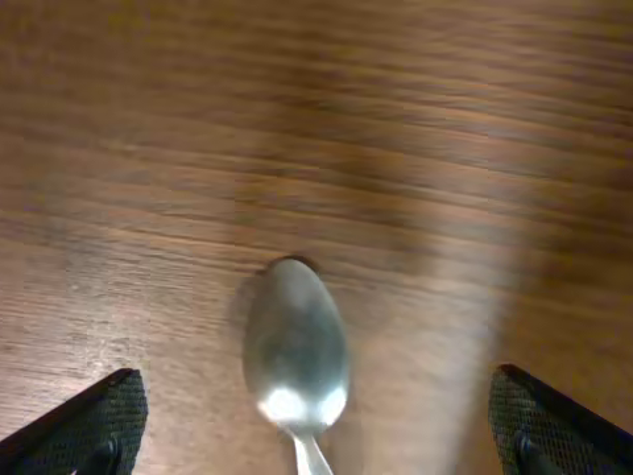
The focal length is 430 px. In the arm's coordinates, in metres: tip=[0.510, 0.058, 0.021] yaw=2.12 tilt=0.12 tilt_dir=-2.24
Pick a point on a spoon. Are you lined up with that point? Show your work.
Spoon: at (294, 347)
Spot straight below the gripper: (320, 350)
Error right in the picture: about -0.007 m
Error up in the picture: about 0.001 m
Picture right, in the arm's axes = (cos(yaw), sin(yaw)) = (cos(2.12), sin(2.12)) = (-0.522, 0.853)
Picture up, in the arm's axes = (-sin(yaw), cos(yaw)) = (-0.853, -0.522)
Move = error right * picture right + error up * picture up = -0.007 * (-0.522, 0.853) + 0.001 * (-0.853, -0.522) = (0.003, -0.006) m
Target = tip + move = (0.510, 0.058) + (0.003, -0.006) = (0.513, 0.052) m
Distance to move = sqrt(0.003^2 + (-0.006)^2) = 0.007 m
Lined up (within 0.02 m)? 0.007 < 0.02, so yes
